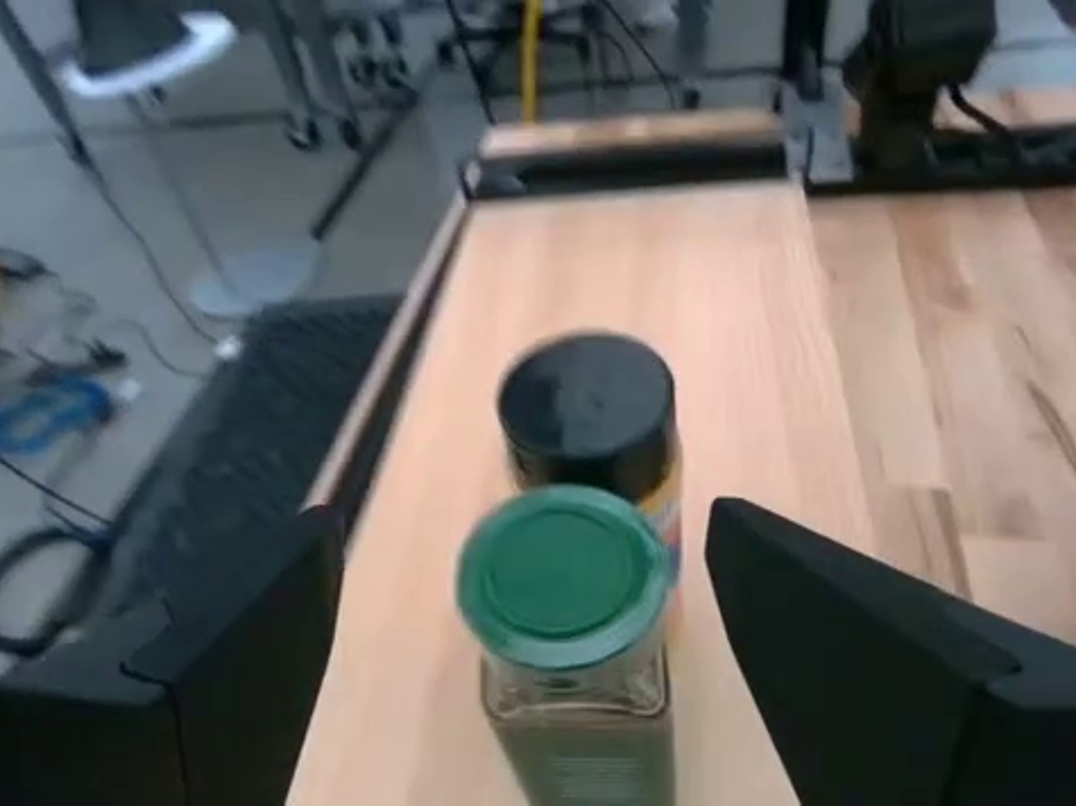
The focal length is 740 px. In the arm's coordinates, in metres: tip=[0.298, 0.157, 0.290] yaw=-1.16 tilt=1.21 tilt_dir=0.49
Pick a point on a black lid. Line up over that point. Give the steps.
Black lid: pixel (587, 410)
Going straight down, the gripper lands at: (578, 704)
Error right in the image ≈ 0.012 m
Error up in the image ≈ 0.065 m
Image right, in the arm's axes = (cos(yaw), sin(yaw)) = (cos(-1.16), sin(-1.16)) = (0.399, -0.917)
Image up, in the arm's axes = (-sin(yaw), cos(yaw)) = (0.917, 0.399)
Move = error right × image right + error up × image up = 0.012 × (0.399, -0.917) + 0.065 × (0.917, 0.399) = (0.064, 0.015) m
New position = tip + move = (0.298, 0.157) + (0.064, 0.015) = (0.362, 0.172) m
Length of the move = √(0.064² + 0.015²) = 0.066 m
Lined up already (within 0.02 m)? 0.066 ≥ 0.02, so no
